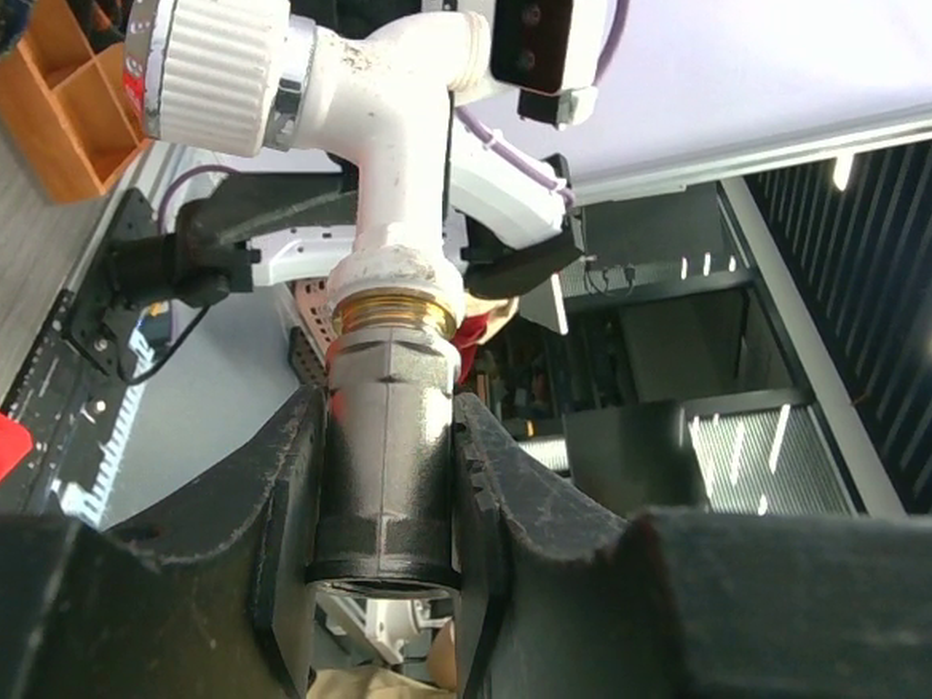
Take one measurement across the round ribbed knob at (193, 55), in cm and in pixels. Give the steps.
True size ≈ 3.2 cm
Opposite edges: (126, 39), (277, 77)
Size in the image = √((277 − 126)² + (77 − 39)²) = 156 px
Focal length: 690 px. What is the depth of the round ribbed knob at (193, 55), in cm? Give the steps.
Depth = focal length × true size ÷ size in the image = 690 × 3.2 ÷ 156 = 14.2 cm
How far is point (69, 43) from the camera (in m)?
0.58
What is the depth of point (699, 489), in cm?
376.2
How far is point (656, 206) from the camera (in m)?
1.06
